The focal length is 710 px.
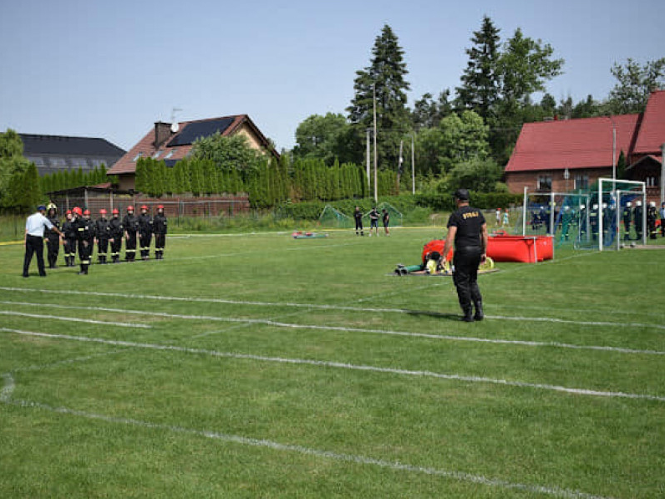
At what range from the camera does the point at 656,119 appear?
68999 mm

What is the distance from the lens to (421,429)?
5888 mm

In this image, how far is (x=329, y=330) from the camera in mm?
10627

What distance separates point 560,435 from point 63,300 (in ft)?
37.4

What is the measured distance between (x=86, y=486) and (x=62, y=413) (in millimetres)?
1883

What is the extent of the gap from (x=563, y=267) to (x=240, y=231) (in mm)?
34427

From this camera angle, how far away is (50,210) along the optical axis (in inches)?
876

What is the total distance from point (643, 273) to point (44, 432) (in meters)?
16.7

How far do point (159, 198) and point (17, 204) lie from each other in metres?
11.1

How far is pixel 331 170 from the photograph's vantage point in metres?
67.1

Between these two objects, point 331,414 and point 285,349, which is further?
point 285,349

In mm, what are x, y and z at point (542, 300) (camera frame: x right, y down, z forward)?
(4022, 978, 13672)

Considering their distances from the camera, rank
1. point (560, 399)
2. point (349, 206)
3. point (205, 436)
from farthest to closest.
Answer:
point (349, 206)
point (560, 399)
point (205, 436)

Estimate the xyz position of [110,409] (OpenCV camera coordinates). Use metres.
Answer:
(-2.08, 1.50, 6.53)

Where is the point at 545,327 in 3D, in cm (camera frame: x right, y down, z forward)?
(321, 118, 1078)

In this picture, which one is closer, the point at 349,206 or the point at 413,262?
the point at 413,262

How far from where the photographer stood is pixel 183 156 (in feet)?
223

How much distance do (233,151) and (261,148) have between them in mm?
11656

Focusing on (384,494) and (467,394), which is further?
(467,394)

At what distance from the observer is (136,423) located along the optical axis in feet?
20.0

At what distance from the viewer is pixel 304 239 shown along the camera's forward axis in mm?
39632

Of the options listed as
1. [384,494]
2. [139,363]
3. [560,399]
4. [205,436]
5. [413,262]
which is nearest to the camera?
[384,494]

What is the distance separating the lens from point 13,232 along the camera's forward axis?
45.5m
